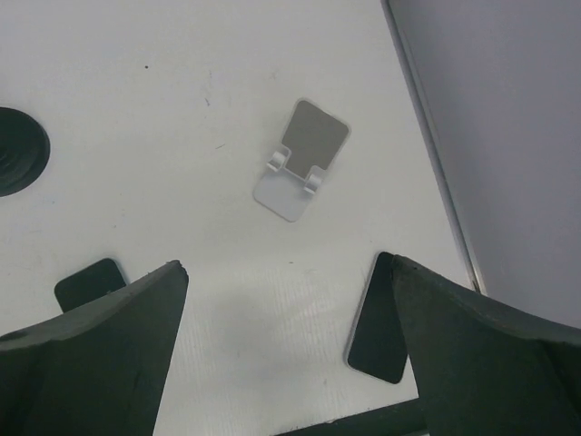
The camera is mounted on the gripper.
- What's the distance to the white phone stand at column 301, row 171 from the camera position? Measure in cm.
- It's 41.9cm away.
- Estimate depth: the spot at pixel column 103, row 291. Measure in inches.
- The camera is 15.1in from the spot at pixel column 103, row 291.
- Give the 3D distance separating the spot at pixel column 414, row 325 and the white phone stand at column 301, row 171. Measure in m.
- The distance is about 0.314m.
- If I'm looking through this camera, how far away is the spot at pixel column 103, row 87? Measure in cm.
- Somewhere near 44.9cm.
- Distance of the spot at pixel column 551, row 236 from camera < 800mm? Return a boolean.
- true
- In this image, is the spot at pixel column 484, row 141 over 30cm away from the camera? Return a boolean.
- true
